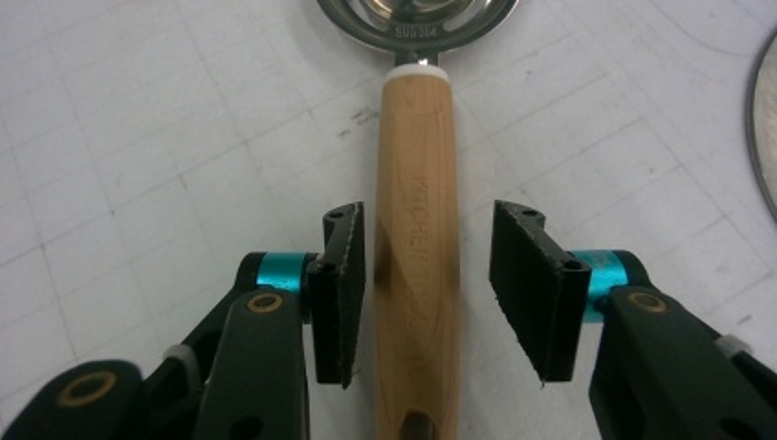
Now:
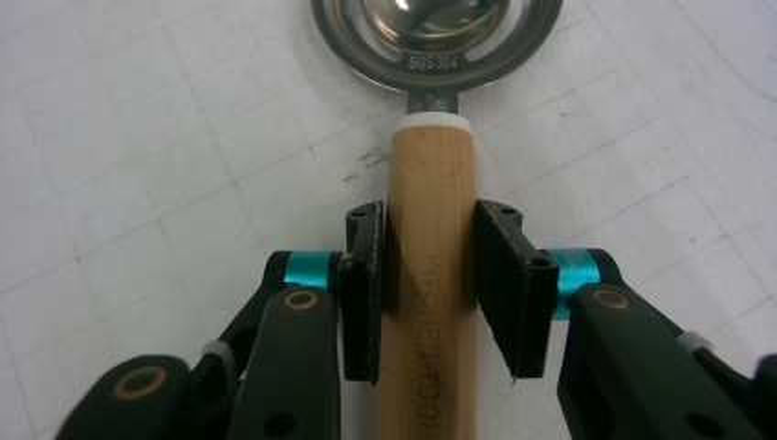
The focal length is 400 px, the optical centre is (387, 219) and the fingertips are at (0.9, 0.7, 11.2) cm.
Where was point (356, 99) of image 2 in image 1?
[348, 70]
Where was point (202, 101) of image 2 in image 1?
[216, 78]
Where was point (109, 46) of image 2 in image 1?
[137, 39]
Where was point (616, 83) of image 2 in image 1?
[574, 43]
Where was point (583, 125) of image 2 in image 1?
[547, 79]
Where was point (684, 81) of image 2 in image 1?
[635, 38]
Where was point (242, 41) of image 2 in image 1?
[250, 28]
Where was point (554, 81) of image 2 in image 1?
[519, 45]
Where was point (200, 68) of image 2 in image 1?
[214, 52]
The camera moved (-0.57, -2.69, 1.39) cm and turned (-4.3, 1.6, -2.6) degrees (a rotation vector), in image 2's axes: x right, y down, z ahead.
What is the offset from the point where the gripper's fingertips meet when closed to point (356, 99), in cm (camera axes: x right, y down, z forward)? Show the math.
Match in image 1: (348, 70)
Lens distortion: small
With the camera's turn undone = (348, 70) rotated by (4.3, -1.6, 2.6) degrees = (343, 32)
Disparity in y = 32 − 99 = -67 px
Pixels from centre = 32 − 219 = -187 px
Depth = (focal length × move down − pixels from centre × move ahead) / disparity = (400 × (-2.69) − (-187) × 1.39) / (-67) = (-1076 − (-259.93)) / (-67) = -816.07 / (-67) = 12.2 cm
Right of the camera = (x − centre x) × depth / focal length = (356 − 387) × 12.2 / 400 = -0.9 cm
Down from the camera = (y − centre y) × depth / focal length = (99 − 219) × 12.2 / 400 = -3.7 cm
Offset = (right, down, depth) − fingertips = (-0.9, -3.7, 12.2) − (0.9, 0.7, 11.2) = (-1.8, -4.4, 1.0) cm
Between the fingers? no
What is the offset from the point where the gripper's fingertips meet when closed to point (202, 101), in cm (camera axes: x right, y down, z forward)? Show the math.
Match in image 1: (216, 78)
Lens distortion: small
With the camera's turn undone = (216, 78) rotated by (4.3, -1.6, 2.6) degrees = (205, 33)
Disparity in y = 33 − 101 = -68 px
Pixels from centre = 33 − 219 = -186 px
Depth = (focal length × move down − pixels from centre × move ahead) / disparity = (400 × (-2.69) − (-186) × 1.39) / (-68) = (-1076 − (-258.54)) / (-68) = -817.46 / (-68) = 12.0 cm
Right of the camera = (x − centre x) × depth / focal length = (202 − 387) × 12.0 / 400 = -5.5 cm
Down from the camera = (y − centre y) × depth / focal length = (101 − 219) × 12.0 / 400 = -3.5 cm
Offset = (right, down, depth) − fingertips = (-5.5, -3.5, 12.0) − (0.9, 0.7, 11.2) = (-6.4, -4.2, 0.8) cm
Between the fingers? no
